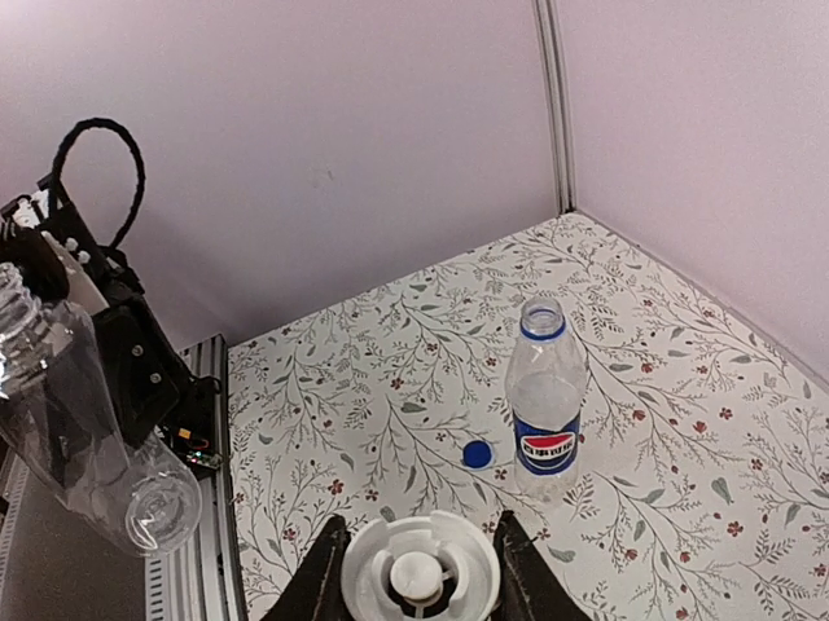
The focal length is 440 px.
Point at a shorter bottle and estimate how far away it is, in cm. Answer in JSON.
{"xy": [548, 371], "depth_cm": 28.4}
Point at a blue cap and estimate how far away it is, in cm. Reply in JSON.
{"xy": [476, 452], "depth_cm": 45.4}
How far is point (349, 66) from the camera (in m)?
0.604
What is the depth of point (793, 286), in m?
0.414
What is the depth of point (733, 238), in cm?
49.2
